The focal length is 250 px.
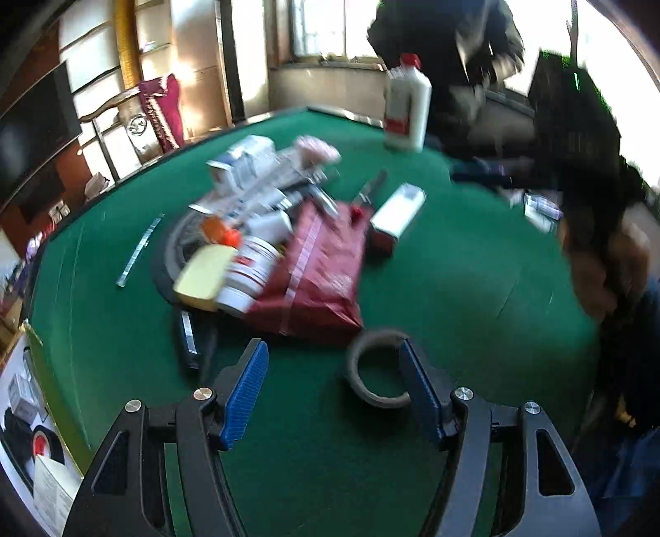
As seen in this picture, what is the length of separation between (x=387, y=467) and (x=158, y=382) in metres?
0.19

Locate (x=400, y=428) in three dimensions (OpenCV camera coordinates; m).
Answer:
(0.047, 0.100, 0.146)

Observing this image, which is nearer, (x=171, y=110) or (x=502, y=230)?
(x=502, y=230)

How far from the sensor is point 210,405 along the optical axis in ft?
0.22

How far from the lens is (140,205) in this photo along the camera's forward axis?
0.34 metres

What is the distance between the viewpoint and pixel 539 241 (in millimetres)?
261

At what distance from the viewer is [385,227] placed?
23.0cm

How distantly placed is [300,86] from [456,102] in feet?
4.16

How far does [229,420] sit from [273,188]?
0.23m

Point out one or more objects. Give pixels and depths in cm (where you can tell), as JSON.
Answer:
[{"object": "red pouch", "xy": [318, 264], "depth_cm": 19.7}, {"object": "white jar", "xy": [252, 273], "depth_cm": 18.6}, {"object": "brown tape roll", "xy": [378, 368], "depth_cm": 17.5}, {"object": "red cap", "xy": [410, 60]}]

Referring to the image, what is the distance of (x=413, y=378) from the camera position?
8.8 cm

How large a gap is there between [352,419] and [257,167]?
26.3 centimetres

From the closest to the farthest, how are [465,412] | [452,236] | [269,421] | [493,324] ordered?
[465,412] → [269,421] → [493,324] → [452,236]

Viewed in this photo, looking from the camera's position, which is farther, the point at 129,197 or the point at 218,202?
the point at 129,197

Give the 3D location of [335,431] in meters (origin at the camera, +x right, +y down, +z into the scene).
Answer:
(0.003, 0.100, 0.147)

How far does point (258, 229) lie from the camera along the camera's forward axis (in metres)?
0.23

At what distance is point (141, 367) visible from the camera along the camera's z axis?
6.63 inches

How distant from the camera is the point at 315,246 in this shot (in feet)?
0.69
